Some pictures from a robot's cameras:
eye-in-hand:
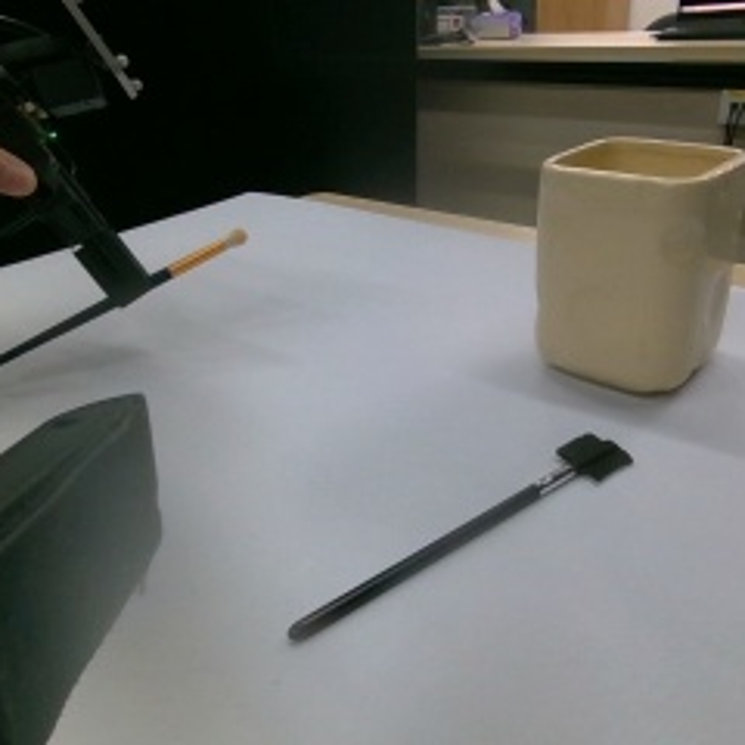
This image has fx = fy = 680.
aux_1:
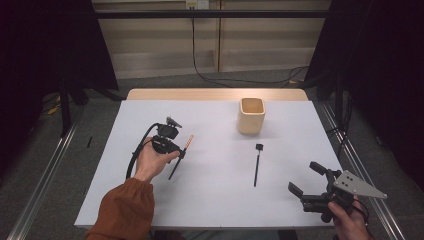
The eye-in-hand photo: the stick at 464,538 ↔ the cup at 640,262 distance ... 15 cm
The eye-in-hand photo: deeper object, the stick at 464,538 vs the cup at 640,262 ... the cup
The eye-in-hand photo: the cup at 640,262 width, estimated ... 10 cm
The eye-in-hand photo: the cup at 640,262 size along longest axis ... 14 cm
